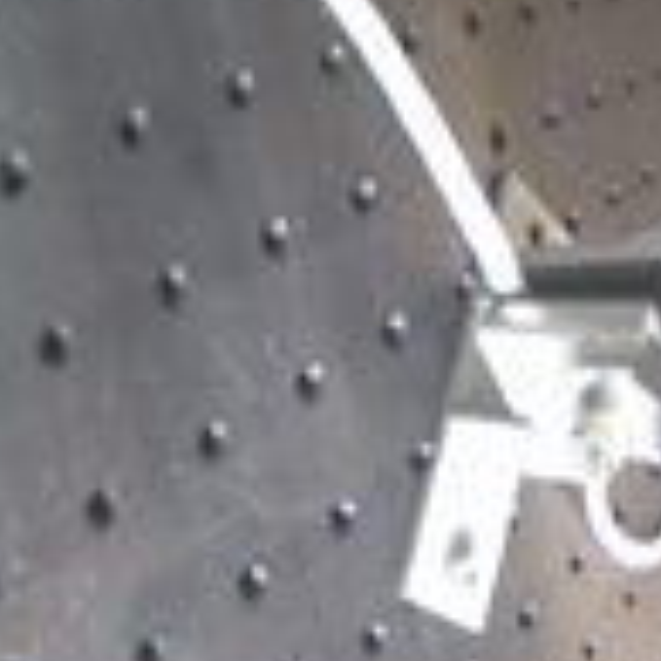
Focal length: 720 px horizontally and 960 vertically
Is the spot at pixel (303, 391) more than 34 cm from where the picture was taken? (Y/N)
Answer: N.
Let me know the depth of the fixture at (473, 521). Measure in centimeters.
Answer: 17.6
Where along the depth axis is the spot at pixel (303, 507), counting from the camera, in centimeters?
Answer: 15.2
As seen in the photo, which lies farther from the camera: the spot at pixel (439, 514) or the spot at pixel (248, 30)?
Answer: spot at pixel (439, 514)
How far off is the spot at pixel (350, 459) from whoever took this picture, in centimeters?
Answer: 15.9
